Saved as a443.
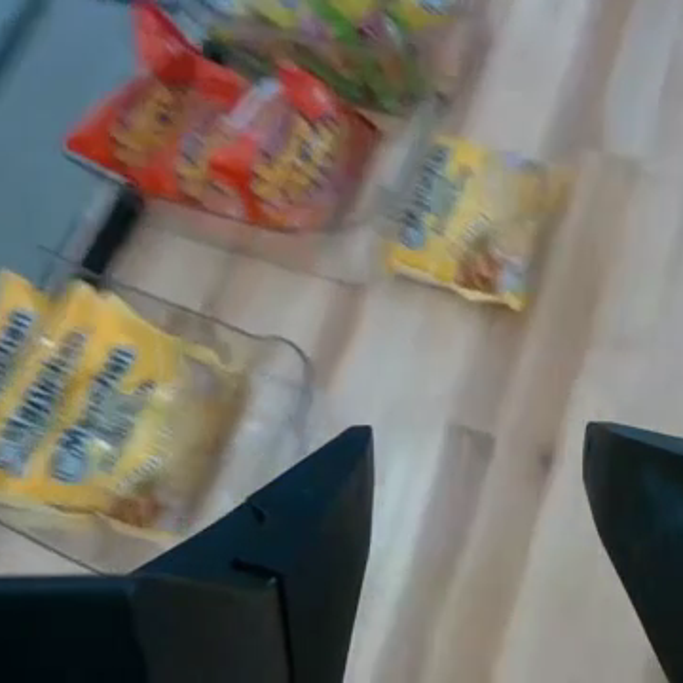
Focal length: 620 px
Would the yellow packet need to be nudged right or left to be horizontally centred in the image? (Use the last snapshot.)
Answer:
left
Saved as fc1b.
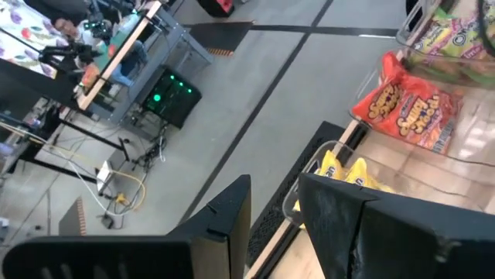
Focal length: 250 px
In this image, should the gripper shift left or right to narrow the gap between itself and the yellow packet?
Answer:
right
